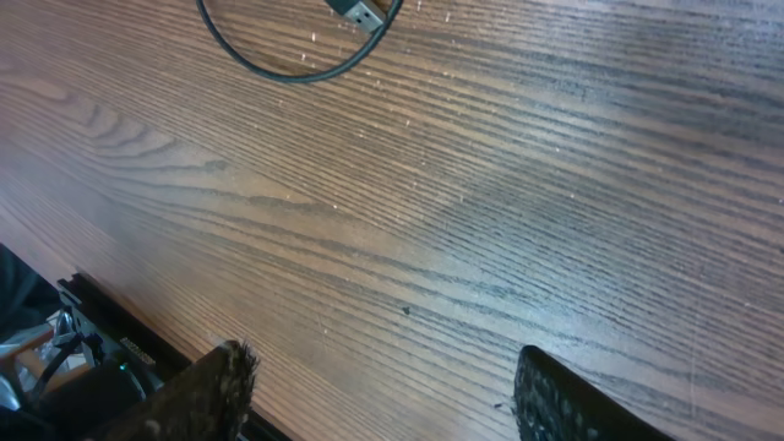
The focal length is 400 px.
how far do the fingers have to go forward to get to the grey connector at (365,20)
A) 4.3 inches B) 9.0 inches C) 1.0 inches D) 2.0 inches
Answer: A
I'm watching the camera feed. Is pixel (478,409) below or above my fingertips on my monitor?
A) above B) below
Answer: B
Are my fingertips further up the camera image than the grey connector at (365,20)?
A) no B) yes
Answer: A
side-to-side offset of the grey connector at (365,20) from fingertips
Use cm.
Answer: left by 1.0 centimetres
